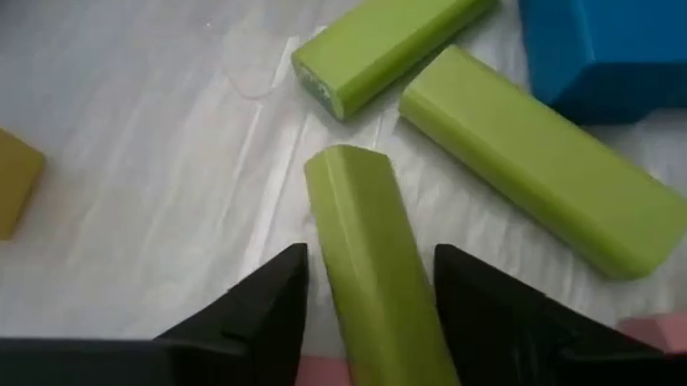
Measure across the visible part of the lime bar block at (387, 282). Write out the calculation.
Real size ≈ 2.3 cm
Edges: (333, 296), (425, 273)
Size in pixels = √((425 - 333)² + (296 - 273)²) = 95 px
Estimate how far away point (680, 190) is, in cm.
11.0
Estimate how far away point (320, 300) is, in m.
0.11
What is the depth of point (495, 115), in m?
0.10
